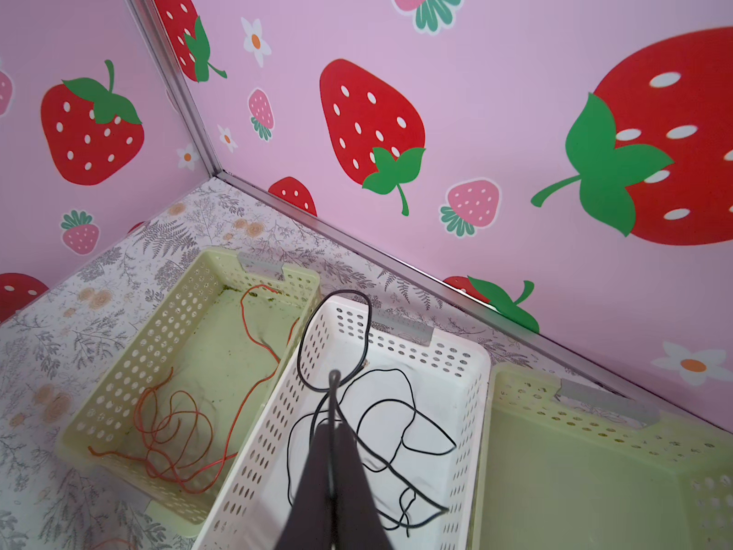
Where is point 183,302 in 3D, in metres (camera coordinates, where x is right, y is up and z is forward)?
(-0.280, -0.039, 0.443)

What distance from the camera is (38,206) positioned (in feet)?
1.69

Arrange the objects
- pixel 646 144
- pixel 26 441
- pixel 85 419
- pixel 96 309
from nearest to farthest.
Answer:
pixel 646 144, pixel 85 419, pixel 26 441, pixel 96 309

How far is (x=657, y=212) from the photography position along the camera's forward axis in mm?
311

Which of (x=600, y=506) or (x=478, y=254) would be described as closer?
(x=600, y=506)

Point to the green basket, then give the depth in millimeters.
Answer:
[165, 343], 422 millimeters

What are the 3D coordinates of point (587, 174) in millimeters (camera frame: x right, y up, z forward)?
(211, 92, 322)

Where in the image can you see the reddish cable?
(165, 429)

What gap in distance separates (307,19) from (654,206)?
424 millimetres

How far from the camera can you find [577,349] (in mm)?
463

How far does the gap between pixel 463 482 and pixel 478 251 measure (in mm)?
273

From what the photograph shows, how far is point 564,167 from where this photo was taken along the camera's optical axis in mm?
330

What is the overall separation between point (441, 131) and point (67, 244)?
747 millimetres

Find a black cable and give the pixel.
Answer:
[346,291]

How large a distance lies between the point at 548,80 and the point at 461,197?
15.0cm

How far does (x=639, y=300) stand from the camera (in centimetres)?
37.2

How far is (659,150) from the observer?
0.28 m

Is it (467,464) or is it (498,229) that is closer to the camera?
(467,464)

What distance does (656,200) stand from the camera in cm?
30.6

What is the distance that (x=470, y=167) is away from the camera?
15.24 inches
